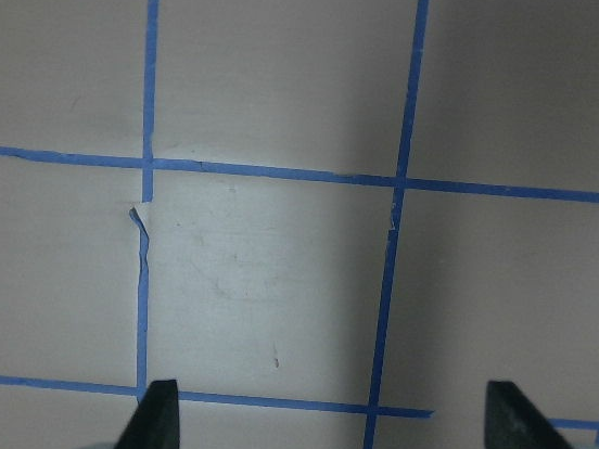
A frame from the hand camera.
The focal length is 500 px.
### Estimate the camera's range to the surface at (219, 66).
45.6 centimeters

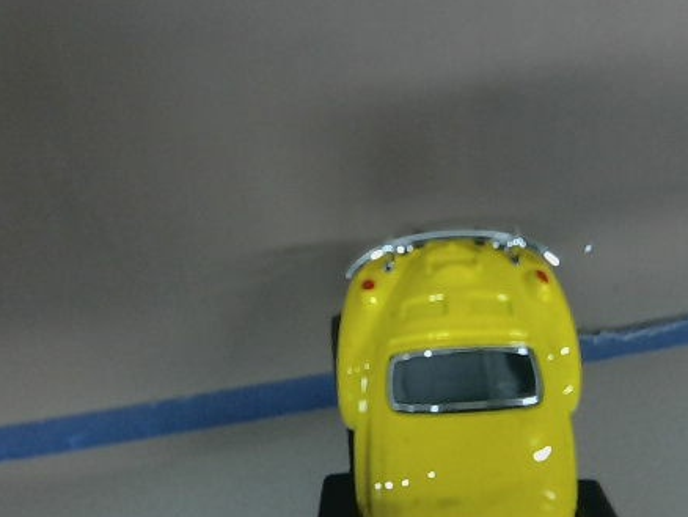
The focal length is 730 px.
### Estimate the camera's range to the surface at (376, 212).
16.8 centimeters

